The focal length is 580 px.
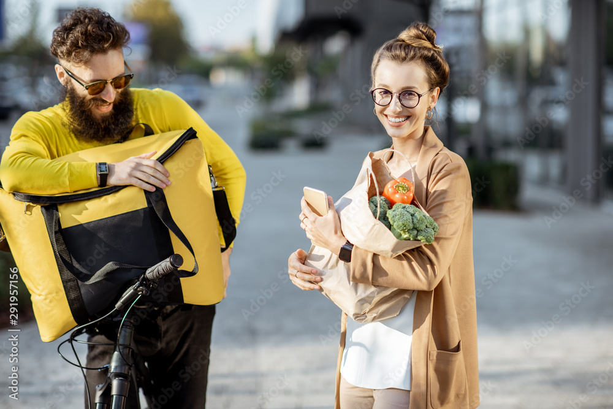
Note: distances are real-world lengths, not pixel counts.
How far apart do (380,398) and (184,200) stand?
972 millimetres

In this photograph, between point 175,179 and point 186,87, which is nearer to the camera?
point 175,179

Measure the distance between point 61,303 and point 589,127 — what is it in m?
11.1

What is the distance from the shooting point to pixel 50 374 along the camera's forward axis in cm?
439

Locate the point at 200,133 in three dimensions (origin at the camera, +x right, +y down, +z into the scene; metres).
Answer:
(-0.45, -0.30, 2.49)

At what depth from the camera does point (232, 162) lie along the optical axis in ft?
8.48

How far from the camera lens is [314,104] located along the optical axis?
1447 inches

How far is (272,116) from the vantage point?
2872 cm

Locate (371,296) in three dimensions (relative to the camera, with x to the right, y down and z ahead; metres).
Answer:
(0.20, 0.29, 1.81)

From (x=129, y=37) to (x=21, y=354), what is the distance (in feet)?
11.6

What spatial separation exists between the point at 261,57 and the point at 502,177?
23.3 metres

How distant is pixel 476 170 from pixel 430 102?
934 centimetres

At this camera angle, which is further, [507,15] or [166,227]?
[507,15]

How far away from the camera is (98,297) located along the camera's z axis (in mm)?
2049

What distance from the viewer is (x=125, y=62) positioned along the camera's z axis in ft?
7.84

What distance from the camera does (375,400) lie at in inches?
76.3

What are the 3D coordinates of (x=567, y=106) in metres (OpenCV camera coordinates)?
(5.23, -1.97, 11.68)

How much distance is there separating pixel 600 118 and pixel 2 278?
404 inches

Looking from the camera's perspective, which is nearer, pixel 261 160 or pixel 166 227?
pixel 166 227

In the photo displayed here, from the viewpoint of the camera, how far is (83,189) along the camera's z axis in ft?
6.79

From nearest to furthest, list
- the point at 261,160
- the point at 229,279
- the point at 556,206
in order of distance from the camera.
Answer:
the point at 229,279
the point at 556,206
the point at 261,160

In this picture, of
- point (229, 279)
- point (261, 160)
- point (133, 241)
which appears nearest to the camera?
point (133, 241)

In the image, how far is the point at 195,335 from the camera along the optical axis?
2492mm
